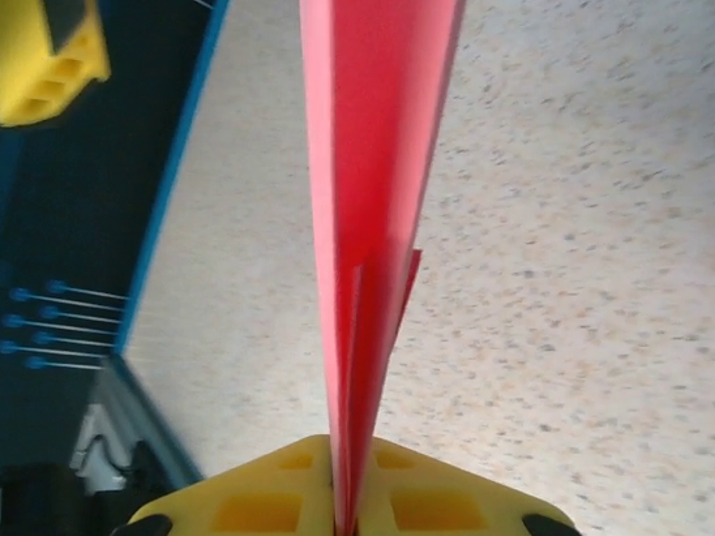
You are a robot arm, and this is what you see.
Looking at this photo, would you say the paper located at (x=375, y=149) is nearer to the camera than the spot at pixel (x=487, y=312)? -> yes
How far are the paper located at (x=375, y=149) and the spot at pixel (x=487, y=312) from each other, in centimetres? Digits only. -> 22.9
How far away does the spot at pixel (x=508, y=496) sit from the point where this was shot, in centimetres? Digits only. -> 6.8
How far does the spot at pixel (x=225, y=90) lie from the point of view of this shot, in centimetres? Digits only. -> 59.4
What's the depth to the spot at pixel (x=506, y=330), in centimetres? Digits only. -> 26.3
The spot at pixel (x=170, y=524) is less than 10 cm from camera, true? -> yes
